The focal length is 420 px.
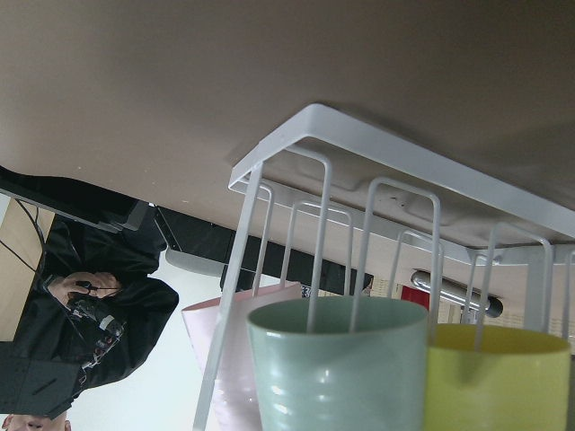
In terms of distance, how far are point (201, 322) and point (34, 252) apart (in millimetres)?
901

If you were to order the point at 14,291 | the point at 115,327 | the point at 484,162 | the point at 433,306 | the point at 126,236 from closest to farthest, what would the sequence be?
the point at 484,162 < the point at 433,306 < the point at 14,291 < the point at 115,327 < the point at 126,236

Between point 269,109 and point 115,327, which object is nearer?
point 269,109

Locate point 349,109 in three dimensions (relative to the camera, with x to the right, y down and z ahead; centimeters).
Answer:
(2.6, -4.5, 17.3)

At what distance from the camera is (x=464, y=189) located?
7.70 inches

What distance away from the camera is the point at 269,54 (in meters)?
0.147

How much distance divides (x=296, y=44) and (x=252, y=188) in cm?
9.9

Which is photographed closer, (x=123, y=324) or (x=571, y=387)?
(x=571, y=387)

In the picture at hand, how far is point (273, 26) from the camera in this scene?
0.432 ft

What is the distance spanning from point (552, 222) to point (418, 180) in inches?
2.79

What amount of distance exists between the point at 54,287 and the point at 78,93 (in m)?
1.286

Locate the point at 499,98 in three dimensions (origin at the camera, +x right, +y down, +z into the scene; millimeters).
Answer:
(72, -41, 142)

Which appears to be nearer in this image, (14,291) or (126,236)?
(14,291)

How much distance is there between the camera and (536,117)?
0.148m

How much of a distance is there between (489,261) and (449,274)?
31.1 cm

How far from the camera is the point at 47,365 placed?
0.971 m

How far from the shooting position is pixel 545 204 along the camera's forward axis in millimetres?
216

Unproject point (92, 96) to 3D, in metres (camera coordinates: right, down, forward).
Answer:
(-0.102, -0.064, 0.218)

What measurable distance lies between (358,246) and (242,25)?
375 millimetres

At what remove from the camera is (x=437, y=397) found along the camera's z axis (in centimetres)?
17.5

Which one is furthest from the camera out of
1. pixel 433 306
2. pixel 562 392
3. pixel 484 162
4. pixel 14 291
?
pixel 14 291

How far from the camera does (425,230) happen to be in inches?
13.26

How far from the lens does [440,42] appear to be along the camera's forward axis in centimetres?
12.2
